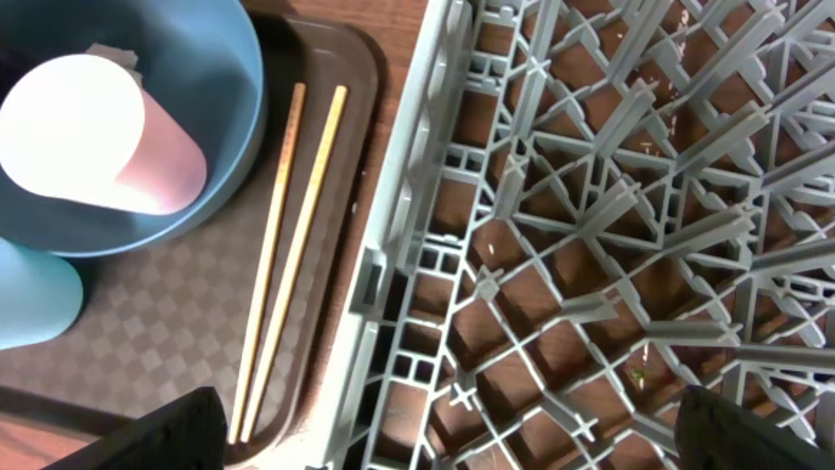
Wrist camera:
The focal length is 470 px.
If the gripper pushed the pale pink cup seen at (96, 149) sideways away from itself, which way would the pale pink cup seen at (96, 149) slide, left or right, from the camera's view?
Left.
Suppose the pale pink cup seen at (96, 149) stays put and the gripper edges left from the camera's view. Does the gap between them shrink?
Yes.
